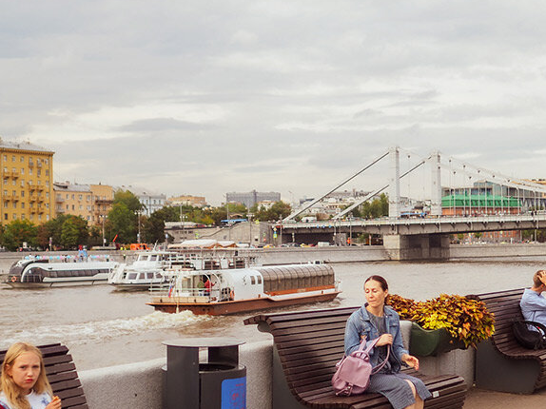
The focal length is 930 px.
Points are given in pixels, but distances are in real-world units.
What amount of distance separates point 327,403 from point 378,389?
0.44m

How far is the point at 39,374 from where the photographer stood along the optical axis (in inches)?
153

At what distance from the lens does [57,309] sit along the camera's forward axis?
145ft

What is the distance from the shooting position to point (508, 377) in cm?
750

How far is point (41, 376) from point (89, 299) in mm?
49192

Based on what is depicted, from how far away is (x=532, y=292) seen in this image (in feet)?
26.4

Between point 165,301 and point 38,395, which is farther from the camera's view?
point 165,301

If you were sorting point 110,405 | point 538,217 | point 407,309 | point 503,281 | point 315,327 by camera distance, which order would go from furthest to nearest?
point 538,217
point 503,281
point 407,309
point 315,327
point 110,405

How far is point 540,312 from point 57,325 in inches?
1198

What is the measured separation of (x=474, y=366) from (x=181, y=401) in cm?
382

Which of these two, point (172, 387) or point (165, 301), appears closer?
point (172, 387)

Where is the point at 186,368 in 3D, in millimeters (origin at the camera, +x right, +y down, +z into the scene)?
(-423, 811, 4612)

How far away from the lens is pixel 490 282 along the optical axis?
51.0 m

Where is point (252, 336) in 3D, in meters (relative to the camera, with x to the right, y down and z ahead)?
(-0.69, 4.49, 31.72)

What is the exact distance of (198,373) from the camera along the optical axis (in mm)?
4583

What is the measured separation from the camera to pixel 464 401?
688 cm

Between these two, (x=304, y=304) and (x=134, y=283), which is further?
(x=134, y=283)

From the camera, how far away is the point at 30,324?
1459 inches

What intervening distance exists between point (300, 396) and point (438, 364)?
223 cm

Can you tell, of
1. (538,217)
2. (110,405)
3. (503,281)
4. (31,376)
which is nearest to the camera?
(31,376)

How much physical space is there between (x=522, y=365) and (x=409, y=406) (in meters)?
2.37

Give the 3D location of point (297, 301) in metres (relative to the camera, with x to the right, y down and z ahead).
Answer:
(1.23, 4.93, 46.95)

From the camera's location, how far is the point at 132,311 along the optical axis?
44541mm
